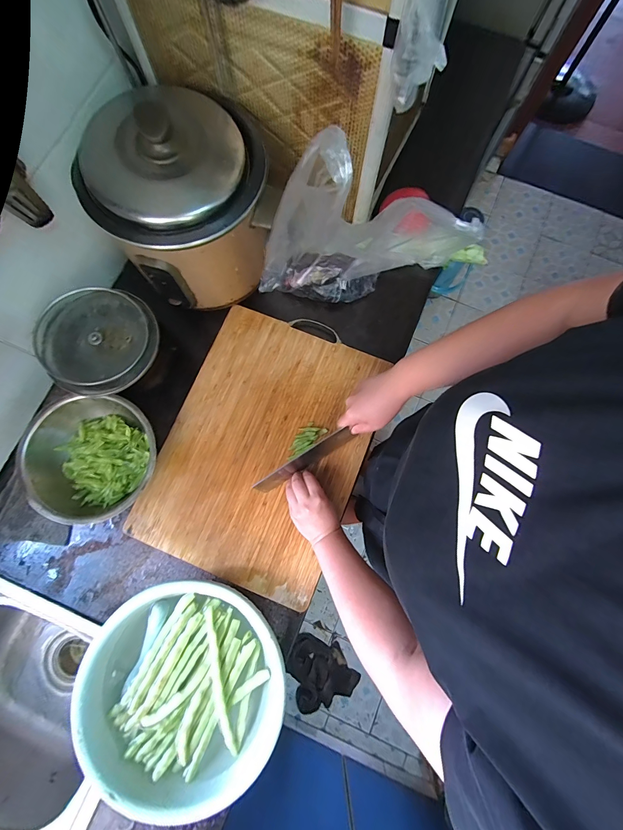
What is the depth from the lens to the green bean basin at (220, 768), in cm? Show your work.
Edge pixels: (177, 582), (177, 826)
True size across the view ≈ 34.9 cm
Size in the image = 826 - 582 = 244 px
Focal length ≈ 320 px
Depth = focal length × true size / size in the image = 320 × 34.9 / 244 = 45.8 cm
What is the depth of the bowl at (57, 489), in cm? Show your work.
Edge pixels: (16, 460), (156, 460)
True size across the view ≈ 22.9 cm
Size in the image = 156 - 16 = 140 px
Depth = focal length × true size / size in the image = 320 × 22.9 / 140 = 52.3 cm
